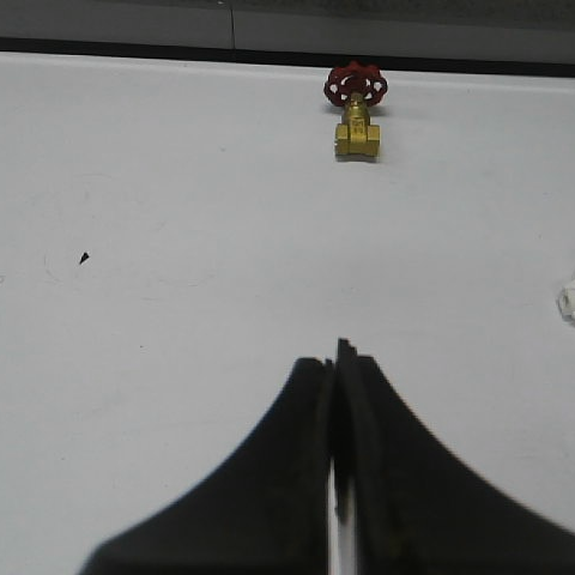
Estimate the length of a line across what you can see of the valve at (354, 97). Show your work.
Actual size ≈ 7.2 cm
Endpoints: (352, 154), (356, 63)
Size in pixels = √((356 - 352)² + (154 - 63)²) = 91 px
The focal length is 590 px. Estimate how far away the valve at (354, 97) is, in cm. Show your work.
Distance = focal length × actual size / size in pixels = 590 × 7.2 / 91 = 46.7 cm
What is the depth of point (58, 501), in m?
0.303
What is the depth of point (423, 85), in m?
0.541
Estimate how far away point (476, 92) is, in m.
0.540
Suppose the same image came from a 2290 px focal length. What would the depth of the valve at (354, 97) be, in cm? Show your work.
Distance = focal length × actual size / size in pixels = 2290 × 7.2 / 91 = 181.2 cm
